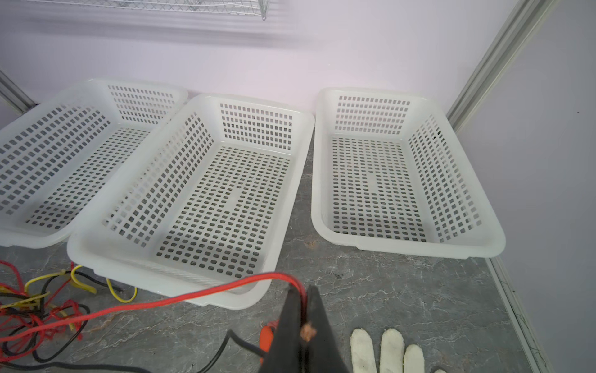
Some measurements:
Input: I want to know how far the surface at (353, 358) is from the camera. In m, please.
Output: Around 0.279 metres.
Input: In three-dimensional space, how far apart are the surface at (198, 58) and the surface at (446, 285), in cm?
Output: 65.9 centimetres
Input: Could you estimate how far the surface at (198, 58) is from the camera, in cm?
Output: Around 49.2 centimetres.
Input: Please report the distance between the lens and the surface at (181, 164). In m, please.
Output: It's roughly 0.411 metres from the lens.
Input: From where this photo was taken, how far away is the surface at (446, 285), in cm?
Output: It's about 34.0 centimetres away.
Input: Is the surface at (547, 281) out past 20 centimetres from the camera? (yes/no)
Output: Yes
